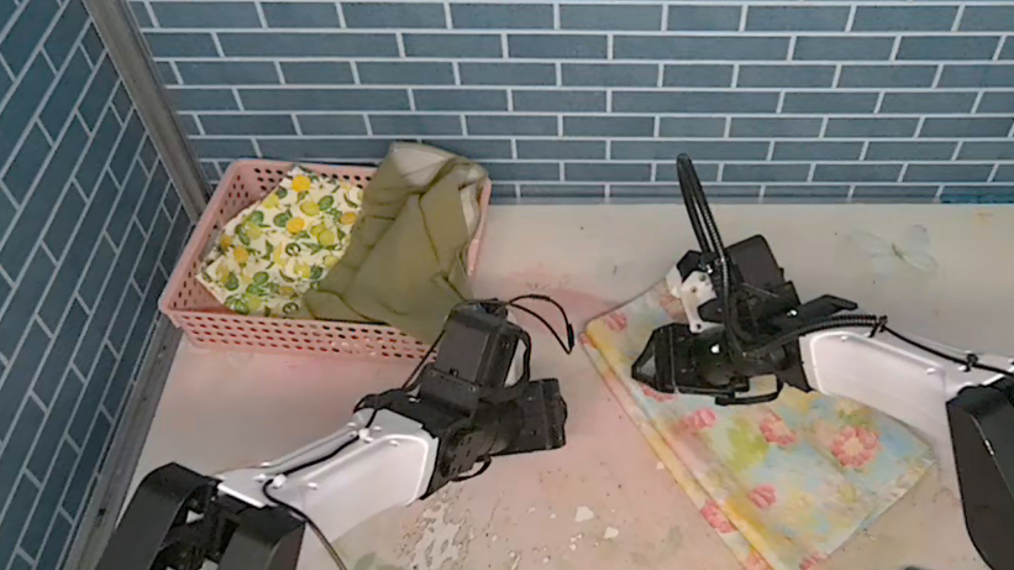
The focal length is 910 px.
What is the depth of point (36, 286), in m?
0.912
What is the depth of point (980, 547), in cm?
59.4
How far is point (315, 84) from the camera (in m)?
1.128
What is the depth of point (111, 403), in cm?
105.8
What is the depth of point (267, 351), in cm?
106.8
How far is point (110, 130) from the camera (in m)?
1.066
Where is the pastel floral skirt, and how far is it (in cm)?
(794, 474), 96.6 cm
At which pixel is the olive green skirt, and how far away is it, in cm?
(408, 257), 107.5 cm
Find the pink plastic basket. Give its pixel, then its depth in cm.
(337, 257), 114.9 cm
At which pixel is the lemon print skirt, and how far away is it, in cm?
(257, 244), 114.3 cm
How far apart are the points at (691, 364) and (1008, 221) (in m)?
0.606
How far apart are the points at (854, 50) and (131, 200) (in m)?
0.895
